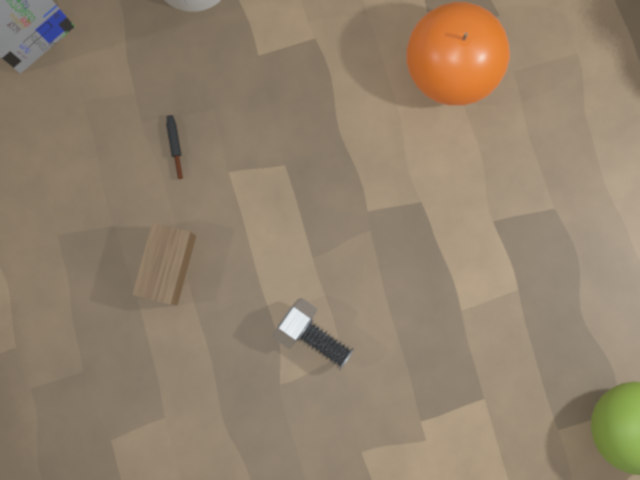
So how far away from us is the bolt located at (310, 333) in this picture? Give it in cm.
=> Estimated at 62.5 cm.
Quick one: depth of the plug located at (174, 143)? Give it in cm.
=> The depth is 65.8 cm.
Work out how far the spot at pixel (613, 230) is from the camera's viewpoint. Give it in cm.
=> 65.1 cm, roughly.
